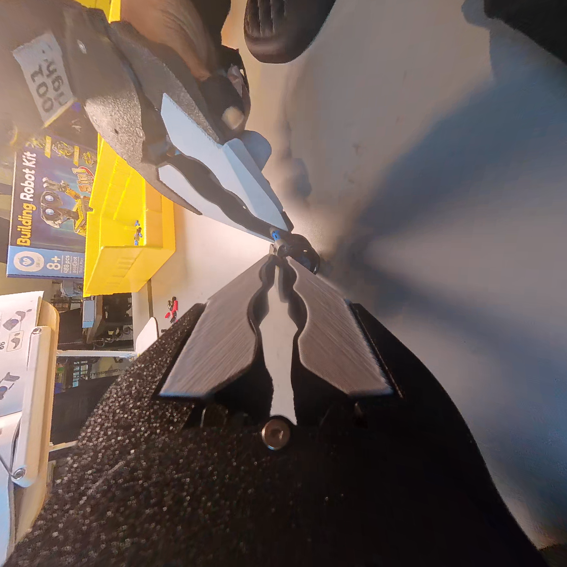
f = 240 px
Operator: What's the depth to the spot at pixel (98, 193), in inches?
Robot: 20 in
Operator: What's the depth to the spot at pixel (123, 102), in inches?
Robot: 6 in
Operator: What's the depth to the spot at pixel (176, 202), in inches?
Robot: 7 in
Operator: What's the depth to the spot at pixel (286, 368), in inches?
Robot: 8 in
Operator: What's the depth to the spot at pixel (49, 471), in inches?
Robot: 61 in
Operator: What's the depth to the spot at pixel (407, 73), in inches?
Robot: 6 in
